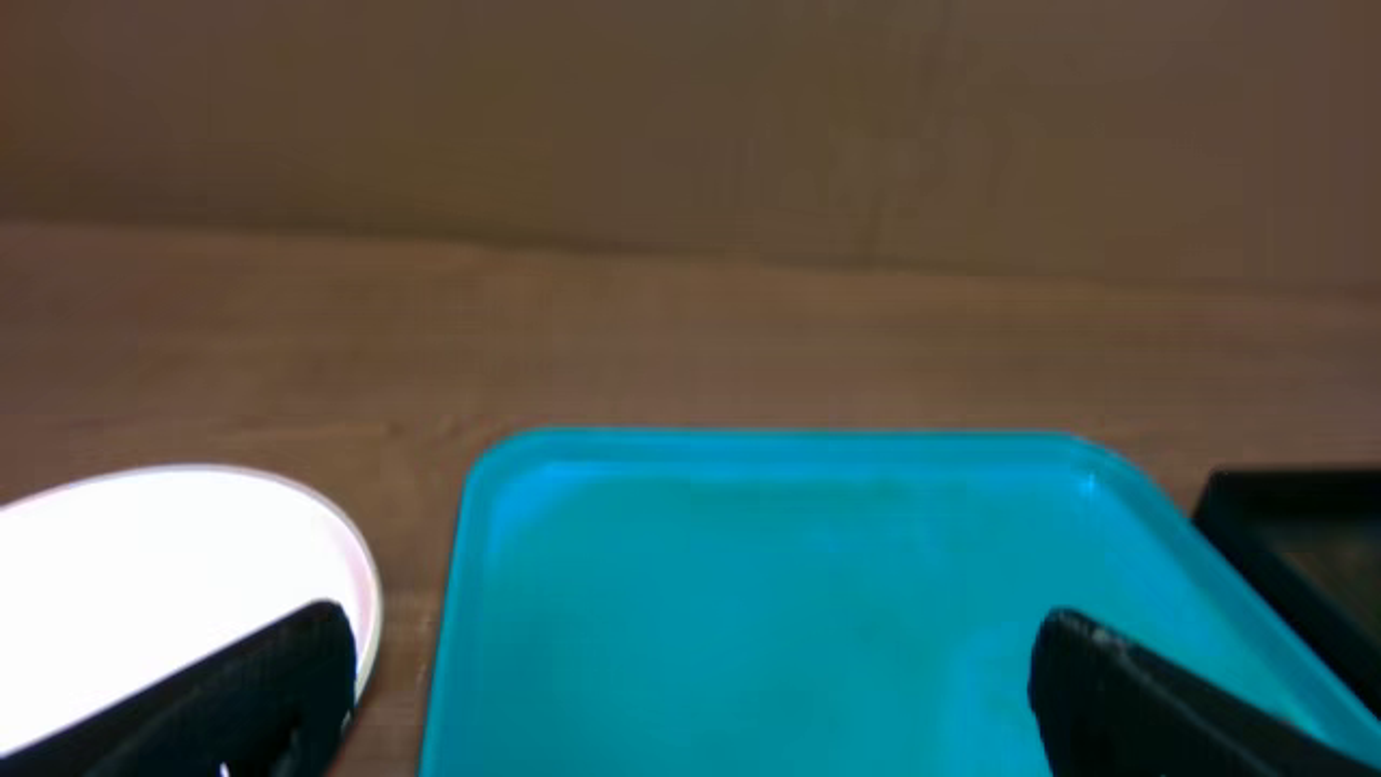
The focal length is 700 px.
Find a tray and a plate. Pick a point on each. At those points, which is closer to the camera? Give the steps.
Tray: at (799, 583), depth ~ 35.3 cm
Plate: at (149, 564), depth ~ 30.3 cm
Depths: 30.3 < 35.3
Closer: plate
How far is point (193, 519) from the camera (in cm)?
31.6
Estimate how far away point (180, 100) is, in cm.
53.3
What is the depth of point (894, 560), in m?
0.375
